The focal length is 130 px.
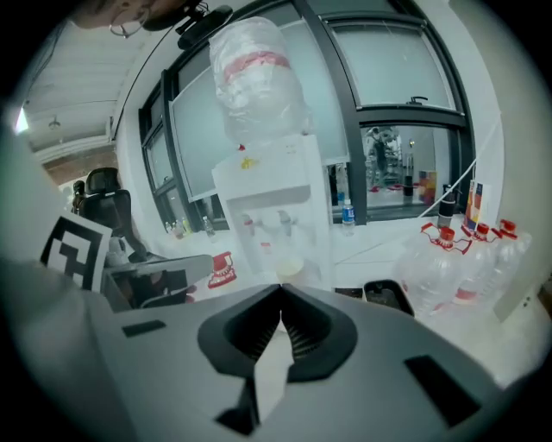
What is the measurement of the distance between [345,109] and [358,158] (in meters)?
0.29

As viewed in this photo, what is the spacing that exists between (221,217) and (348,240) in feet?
4.10

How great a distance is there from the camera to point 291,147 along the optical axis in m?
0.24

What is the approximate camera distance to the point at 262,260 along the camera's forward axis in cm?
43.2

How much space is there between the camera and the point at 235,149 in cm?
93.0

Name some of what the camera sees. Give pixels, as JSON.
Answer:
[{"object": "cup", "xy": [289, 269]}]

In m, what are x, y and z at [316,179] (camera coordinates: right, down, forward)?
(0.072, -0.079, 0.248)

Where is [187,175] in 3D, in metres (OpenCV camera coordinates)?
(-1.006, -0.486, 1.219)

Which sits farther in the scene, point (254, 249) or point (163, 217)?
point (163, 217)

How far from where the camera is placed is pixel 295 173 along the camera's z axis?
0.25 m

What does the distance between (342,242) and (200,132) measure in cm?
145.2

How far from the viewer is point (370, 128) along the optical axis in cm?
61.8

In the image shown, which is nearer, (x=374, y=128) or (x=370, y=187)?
(x=374, y=128)

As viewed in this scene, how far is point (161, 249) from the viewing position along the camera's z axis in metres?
1.22

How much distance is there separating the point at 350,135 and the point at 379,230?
561 millimetres

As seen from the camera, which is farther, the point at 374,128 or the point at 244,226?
the point at 374,128

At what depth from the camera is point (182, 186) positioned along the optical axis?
48.16 inches

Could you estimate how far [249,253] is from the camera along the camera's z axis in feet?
1.39
